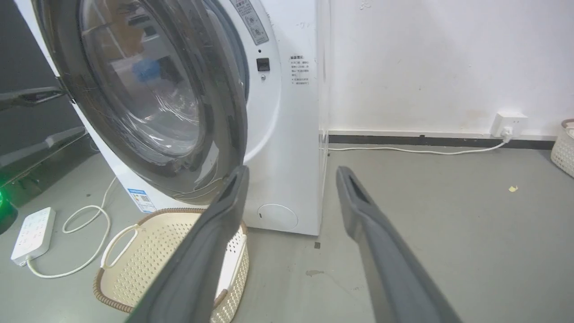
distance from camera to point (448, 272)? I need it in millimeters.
Point (448, 272) sits about 524 millimeters away.

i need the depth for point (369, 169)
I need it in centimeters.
87.2 centimeters.

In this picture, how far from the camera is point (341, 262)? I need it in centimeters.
It's roughly 58.0 centimeters from the lens.

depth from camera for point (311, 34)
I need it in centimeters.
I'd estimate 32.8 centimeters.

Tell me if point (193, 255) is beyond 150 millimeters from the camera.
no

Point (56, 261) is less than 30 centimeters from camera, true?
no

